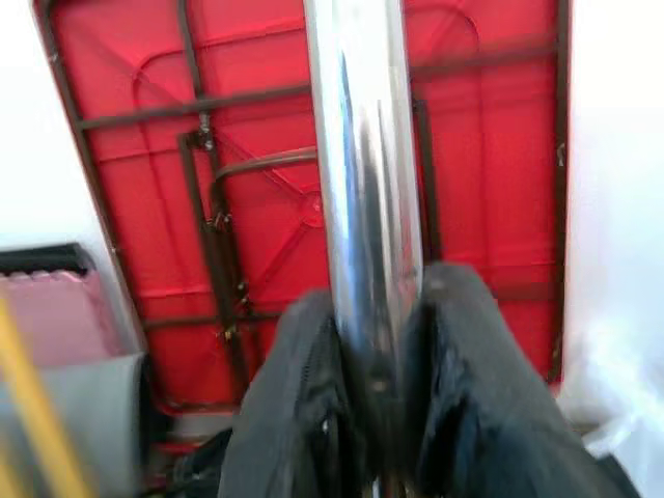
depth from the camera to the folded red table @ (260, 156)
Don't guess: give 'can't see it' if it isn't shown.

~77.6 centimeters

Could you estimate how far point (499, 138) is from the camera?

~72.5 centimeters

